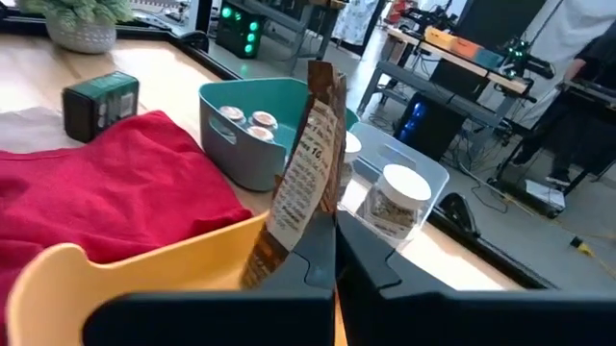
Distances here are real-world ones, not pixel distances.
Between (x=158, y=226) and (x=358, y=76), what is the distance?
4785 mm

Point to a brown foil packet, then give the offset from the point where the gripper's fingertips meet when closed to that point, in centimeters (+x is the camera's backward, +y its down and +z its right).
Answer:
(307,164), offset (-0.6, -2.2, -1.1)

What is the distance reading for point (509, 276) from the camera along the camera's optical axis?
1.344 feet

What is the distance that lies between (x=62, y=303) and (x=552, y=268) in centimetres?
271.8

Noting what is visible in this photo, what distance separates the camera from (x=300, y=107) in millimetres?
519

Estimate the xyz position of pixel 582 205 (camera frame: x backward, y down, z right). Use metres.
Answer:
(-3.170, 0.328, 2.816)

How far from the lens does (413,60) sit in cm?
335.3

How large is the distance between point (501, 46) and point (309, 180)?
326.1 cm

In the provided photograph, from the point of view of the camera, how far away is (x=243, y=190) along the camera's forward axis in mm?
369

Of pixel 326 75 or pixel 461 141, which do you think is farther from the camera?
pixel 461 141

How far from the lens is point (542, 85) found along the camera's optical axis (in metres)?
2.882

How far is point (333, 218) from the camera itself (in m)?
0.097

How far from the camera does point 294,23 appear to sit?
11.645 ft

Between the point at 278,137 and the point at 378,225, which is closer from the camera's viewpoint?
the point at 378,225

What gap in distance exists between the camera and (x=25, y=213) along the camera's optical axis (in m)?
0.215

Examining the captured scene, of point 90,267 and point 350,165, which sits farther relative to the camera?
point 350,165

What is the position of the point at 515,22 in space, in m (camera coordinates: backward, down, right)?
(-2.577, -1.257, 1.728)

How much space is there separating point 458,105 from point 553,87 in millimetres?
896
